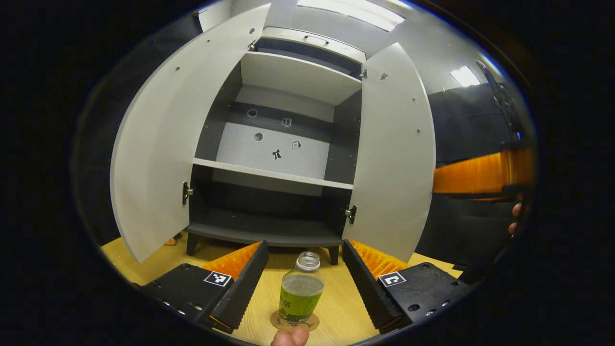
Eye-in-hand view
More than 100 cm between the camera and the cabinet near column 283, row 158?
No.
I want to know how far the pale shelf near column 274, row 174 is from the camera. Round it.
36 cm.
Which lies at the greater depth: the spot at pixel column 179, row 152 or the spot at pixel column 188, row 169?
The spot at pixel column 188, row 169.
